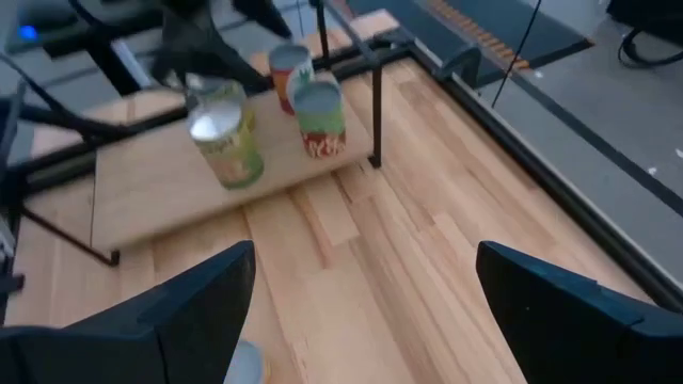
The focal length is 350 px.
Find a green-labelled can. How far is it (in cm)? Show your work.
Pixel: (318, 111)
Edges: (314, 81), (324, 157)
Size in pixels = √((324 − 314)² + (157 − 81)²) = 77 px
True size ≈ 9.9 cm
Distance from the camera = focal length × true size ÷ size in pixels = 350 × 9.9 ÷ 77 = 45.0 cm
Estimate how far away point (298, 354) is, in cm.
38.4
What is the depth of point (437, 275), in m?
0.419
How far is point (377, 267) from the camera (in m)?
0.433
